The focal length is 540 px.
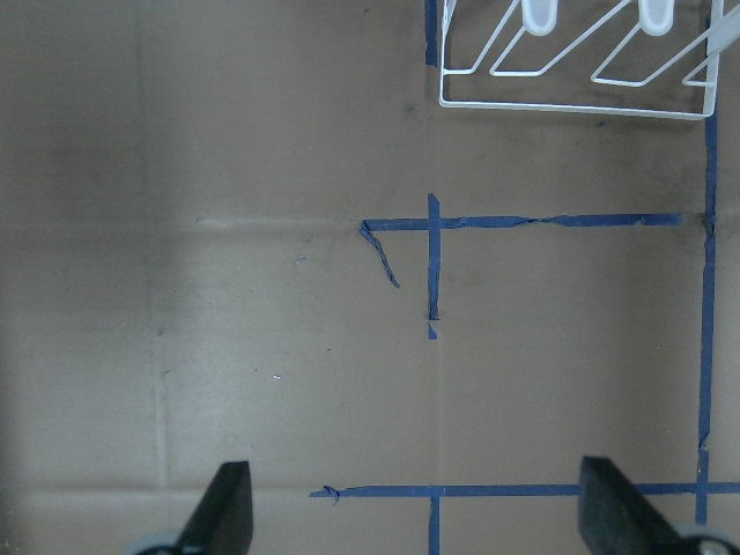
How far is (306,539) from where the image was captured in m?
0.490

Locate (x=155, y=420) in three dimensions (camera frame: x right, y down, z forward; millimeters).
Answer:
(-196, 129, 486)

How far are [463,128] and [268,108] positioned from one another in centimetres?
16.8

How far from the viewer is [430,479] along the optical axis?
48.3 centimetres

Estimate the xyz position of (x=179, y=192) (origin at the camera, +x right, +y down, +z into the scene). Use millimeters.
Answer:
(-169, -74, 471)

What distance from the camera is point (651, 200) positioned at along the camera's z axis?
46.3 centimetres

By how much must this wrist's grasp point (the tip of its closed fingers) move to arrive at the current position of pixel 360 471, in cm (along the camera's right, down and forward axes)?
(-2.3, 11.7, 32.4)

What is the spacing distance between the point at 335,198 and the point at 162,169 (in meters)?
0.154

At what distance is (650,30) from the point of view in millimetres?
294

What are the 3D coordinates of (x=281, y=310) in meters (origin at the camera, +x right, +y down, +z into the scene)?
(-0.080, 0.029, 0.476)

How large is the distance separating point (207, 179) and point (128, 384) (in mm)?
197

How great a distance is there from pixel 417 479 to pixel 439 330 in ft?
0.449

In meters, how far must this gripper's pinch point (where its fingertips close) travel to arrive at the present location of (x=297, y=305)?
0.327

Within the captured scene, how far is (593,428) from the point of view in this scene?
0.477 metres

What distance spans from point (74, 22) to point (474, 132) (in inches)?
14.13

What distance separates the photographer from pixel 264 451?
19.11 inches

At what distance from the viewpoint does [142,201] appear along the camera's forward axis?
1.549ft

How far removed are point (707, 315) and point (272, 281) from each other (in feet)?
1.252

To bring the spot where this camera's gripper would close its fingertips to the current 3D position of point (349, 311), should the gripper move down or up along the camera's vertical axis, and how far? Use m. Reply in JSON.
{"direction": "up", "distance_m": 0.027}

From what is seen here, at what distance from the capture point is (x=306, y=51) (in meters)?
0.460

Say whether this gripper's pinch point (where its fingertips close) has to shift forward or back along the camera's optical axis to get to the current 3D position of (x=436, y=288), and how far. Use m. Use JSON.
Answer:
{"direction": "forward", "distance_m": 0.312}

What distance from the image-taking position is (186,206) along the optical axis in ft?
1.547
